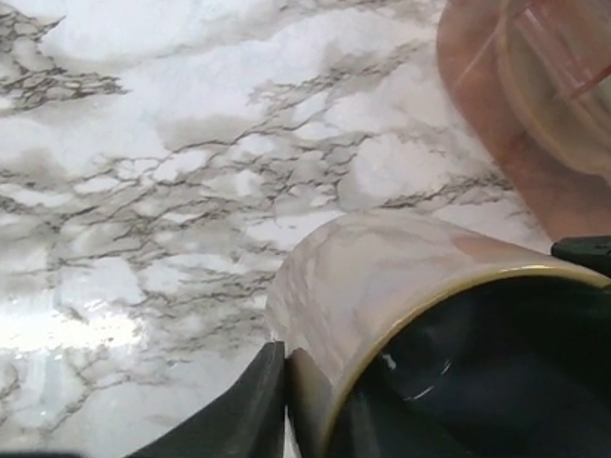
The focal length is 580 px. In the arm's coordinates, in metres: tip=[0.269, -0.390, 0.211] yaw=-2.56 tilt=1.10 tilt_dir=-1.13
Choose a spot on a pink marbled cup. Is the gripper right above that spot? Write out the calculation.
Pink marbled cup: pixel (371, 271)
Where the gripper would land: (320, 358)
Error right in the image ≈ 0.007 m
Error up in the image ≈ 0.018 m
Image right, in the arm's axes = (cos(yaw), sin(yaw)) = (cos(-2.56), sin(-2.56)) = (-0.836, -0.549)
Image up, in the arm's axes = (-sin(yaw), cos(yaw)) = (0.549, -0.836)
Move = error right * image right + error up * image up = 0.007 * (-0.836, -0.549) + 0.018 * (0.549, -0.836) = (0.004, -0.019) m
Goal = tip + move = (0.269, -0.390) + (0.004, -0.019) = (0.273, -0.409) m
Length of the move = sqrt(0.004^2 + (-0.019)^2) = 0.019 m
Lined up (within 0.02 m)? 0.019 < 0.02, so yes
